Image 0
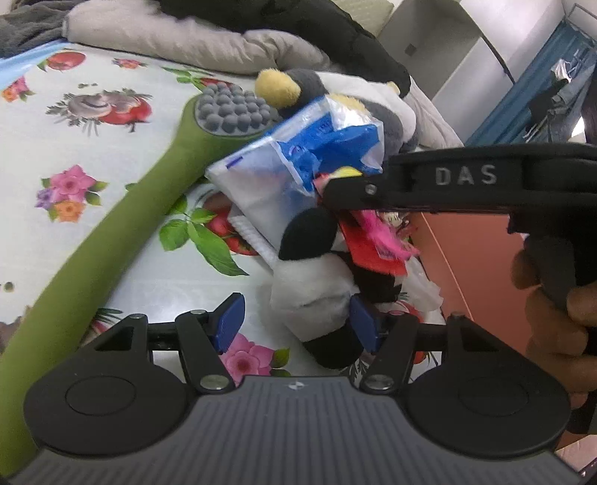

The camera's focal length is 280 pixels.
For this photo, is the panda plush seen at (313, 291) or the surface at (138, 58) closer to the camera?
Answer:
the panda plush seen at (313, 291)
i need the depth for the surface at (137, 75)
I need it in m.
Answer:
about 0.278 metres
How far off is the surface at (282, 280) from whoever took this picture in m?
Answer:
about 0.157 metres
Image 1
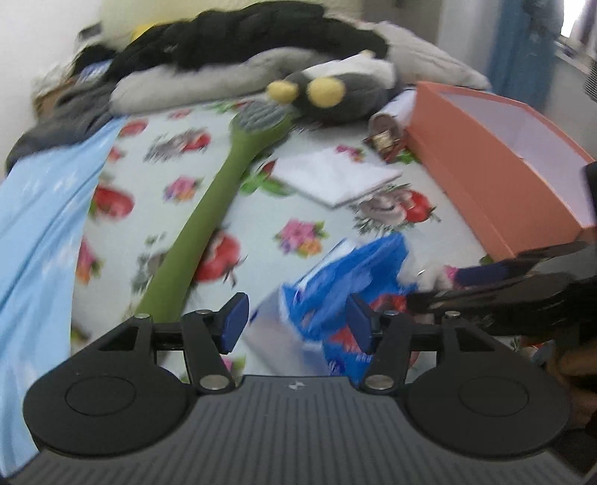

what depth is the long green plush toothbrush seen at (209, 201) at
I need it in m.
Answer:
about 0.304 metres
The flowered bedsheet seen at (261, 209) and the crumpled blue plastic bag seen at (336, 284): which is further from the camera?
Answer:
the flowered bedsheet
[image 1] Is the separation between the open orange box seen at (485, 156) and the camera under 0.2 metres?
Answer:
no
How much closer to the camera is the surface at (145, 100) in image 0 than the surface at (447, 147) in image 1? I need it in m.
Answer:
0.080 metres
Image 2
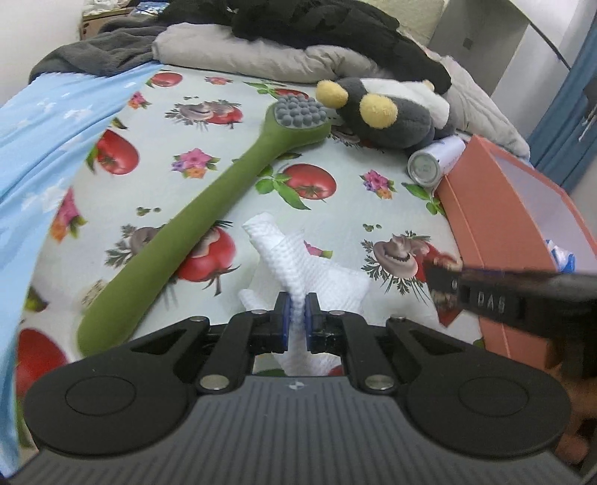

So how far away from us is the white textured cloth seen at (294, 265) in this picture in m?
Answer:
about 0.164 metres
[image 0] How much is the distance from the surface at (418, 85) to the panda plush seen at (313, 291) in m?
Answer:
about 2.189 metres
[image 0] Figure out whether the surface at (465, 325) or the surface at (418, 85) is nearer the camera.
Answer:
the surface at (465, 325)
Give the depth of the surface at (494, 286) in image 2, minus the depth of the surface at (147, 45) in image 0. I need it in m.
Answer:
-0.214 metres
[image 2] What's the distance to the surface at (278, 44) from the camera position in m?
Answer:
about 0.561 metres
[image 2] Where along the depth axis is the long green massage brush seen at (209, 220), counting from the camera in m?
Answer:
about 0.255 metres
